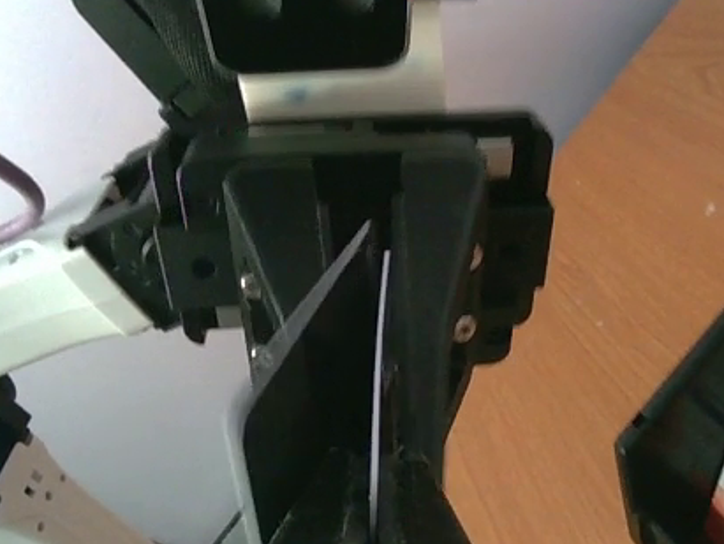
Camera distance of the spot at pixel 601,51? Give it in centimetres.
Estimated at 69.6 centimeters.

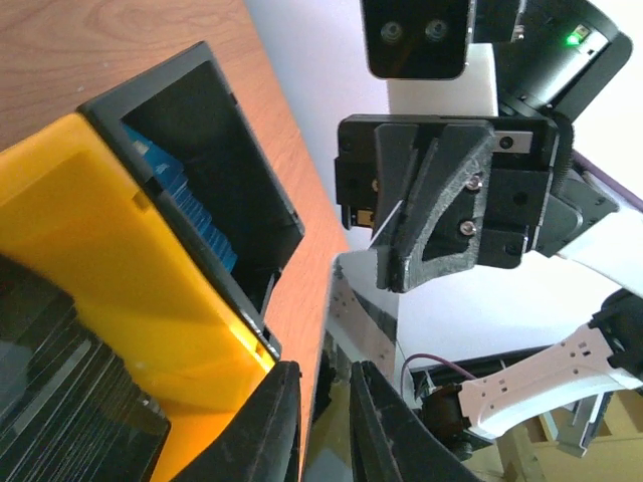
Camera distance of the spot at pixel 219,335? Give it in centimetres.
Estimated at 17.3 centimeters.

